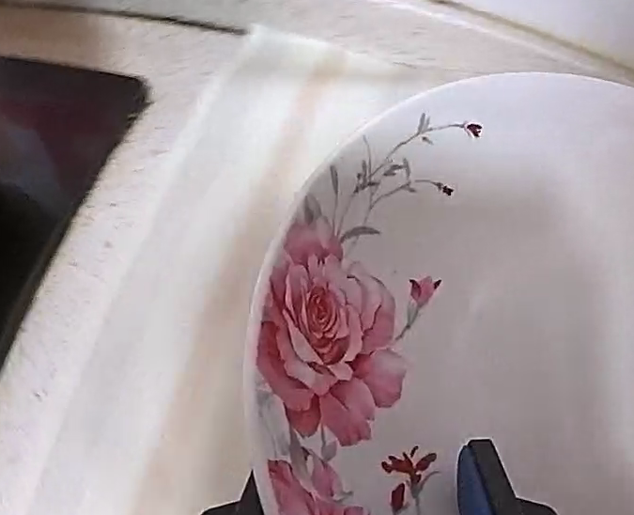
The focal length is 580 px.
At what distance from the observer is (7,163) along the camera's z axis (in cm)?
25.4

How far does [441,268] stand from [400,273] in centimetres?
1.2

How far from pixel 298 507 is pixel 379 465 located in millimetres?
31

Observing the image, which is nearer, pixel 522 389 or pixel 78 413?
pixel 522 389

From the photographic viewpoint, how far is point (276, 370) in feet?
0.365

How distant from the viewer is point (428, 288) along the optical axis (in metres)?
0.142

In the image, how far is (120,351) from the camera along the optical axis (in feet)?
0.704

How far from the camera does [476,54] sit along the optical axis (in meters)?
0.293

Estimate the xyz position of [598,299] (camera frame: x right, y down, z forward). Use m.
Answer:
(0.078, 0.011, 0.146)

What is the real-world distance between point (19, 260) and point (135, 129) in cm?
8.7

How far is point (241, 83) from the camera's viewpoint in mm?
291

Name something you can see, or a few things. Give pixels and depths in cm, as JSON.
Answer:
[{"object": "rose plate", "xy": [605, 382], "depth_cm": 13.7}, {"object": "black stove", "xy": [30, 172], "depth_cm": 25.2}]

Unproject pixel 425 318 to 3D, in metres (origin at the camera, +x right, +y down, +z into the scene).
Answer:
(0.027, 0.015, 0.139)

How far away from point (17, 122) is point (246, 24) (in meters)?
0.138

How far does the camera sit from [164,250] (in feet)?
0.783

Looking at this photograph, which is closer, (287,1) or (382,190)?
(382,190)

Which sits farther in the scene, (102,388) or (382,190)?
(102,388)

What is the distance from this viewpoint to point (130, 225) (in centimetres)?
24.3
